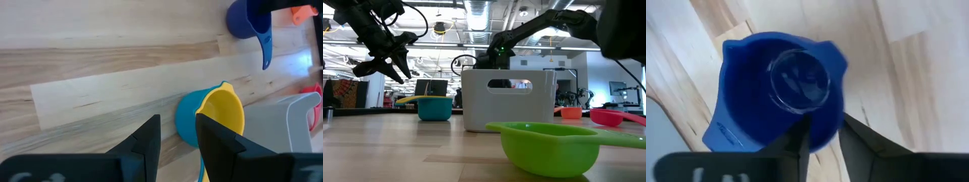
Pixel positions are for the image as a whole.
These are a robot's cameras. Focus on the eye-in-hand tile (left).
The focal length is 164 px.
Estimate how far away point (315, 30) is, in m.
0.520
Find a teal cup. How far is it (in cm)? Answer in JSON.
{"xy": [186, 123], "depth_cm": 20.5}
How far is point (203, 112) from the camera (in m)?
0.243
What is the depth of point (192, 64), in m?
0.251
